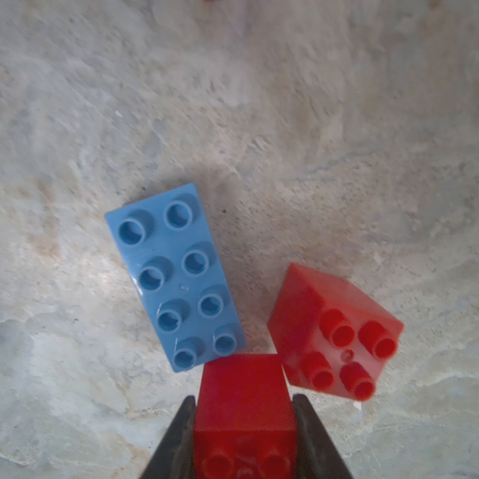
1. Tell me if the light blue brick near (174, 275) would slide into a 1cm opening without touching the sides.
No
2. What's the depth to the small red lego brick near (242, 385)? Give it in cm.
Roughly 9.4cm
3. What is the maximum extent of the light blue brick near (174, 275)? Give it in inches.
Roughly 2.4in
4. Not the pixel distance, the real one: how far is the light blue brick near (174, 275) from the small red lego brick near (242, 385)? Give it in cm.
Roughly 4.3cm
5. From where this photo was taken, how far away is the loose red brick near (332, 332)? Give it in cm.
Roughly 8.4cm
